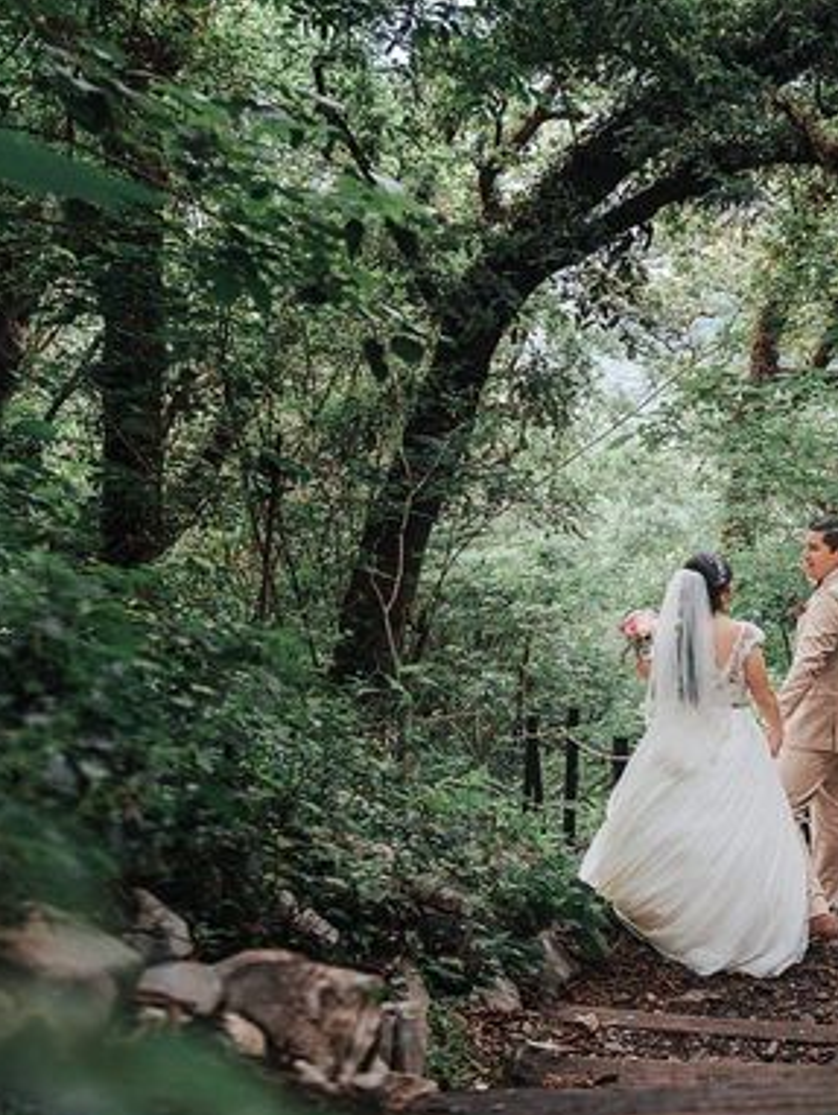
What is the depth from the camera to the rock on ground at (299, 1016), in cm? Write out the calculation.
Edge pixels: (214, 969), (384, 1018)
True size parallel to the image plane ~ 35.3 cm
Apparent size = sqrt((384 - 214)**2 + (1018 - 969)**2) = 177 px
Focal length ~ 1570 px
Depth = focal length * true size / apparent size = 1570 * 35.3 / 177 = 313.1 cm
